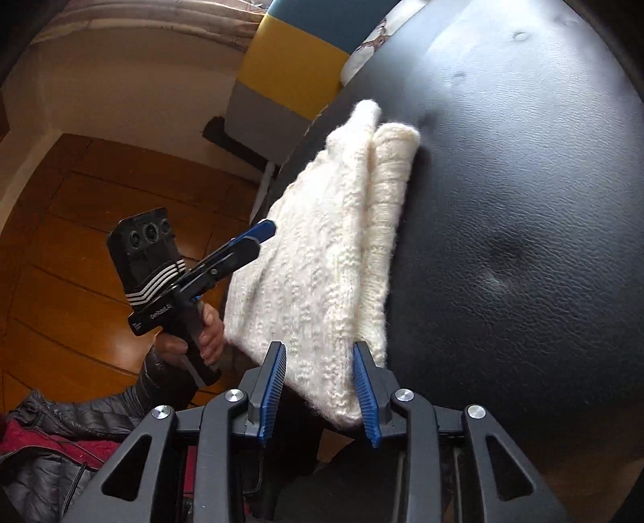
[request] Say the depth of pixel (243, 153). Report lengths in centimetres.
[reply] 129.7 cm
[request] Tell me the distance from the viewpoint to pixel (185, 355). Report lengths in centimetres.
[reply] 24.8 cm
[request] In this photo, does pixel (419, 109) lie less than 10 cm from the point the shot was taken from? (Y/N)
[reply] N
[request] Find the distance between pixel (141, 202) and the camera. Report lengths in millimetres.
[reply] 1333 mm
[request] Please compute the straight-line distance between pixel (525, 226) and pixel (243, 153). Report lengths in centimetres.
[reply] 152.3 cm
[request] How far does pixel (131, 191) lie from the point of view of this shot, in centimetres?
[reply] 130.8 cm
